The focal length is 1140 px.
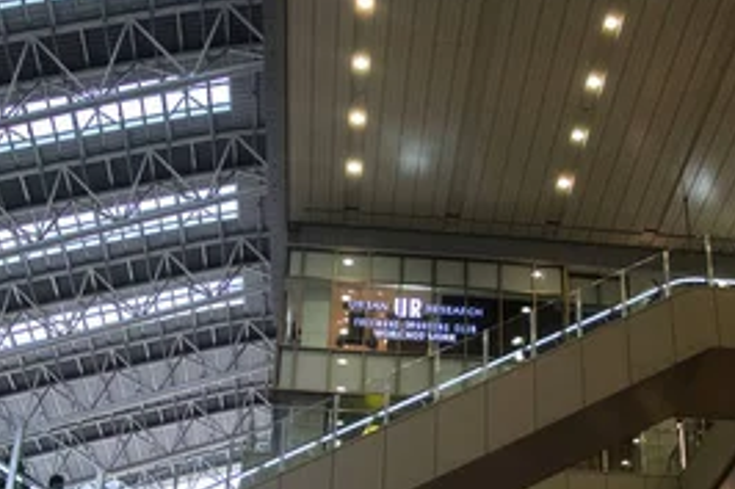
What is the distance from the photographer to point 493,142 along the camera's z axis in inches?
926

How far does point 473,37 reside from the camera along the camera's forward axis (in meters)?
20.5

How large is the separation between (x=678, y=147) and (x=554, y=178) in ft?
9.07

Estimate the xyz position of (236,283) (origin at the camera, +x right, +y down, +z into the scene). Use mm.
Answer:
(-4417, 1349, 38963)

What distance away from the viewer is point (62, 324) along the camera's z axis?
4013 cm

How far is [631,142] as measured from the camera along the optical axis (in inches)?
914

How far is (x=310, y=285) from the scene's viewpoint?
2611cm

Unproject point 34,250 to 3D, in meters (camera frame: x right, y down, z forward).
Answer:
(-9.20, 0.21, 32.36)

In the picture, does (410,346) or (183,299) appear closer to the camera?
(410,346)

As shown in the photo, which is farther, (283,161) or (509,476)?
(283,161)

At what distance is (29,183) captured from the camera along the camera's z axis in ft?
107

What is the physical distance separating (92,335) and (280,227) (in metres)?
15.3

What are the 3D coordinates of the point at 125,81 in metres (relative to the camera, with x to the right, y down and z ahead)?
(-5.71, -3.82, 28.00)

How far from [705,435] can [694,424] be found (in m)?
1.45

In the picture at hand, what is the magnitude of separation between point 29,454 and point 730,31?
13848 mm

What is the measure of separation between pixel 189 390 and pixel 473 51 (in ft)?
87.8

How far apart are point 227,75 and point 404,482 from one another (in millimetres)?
13778

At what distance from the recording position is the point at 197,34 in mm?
27782

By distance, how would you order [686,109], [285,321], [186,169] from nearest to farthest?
[686,109]
[285,321]
[186,169]

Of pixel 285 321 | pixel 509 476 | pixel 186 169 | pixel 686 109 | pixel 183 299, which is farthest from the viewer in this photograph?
pixel 183 299

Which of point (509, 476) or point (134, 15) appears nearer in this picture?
point (509, 476)

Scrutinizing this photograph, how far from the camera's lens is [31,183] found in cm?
3264

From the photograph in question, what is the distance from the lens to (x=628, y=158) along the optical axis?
23.7 metres
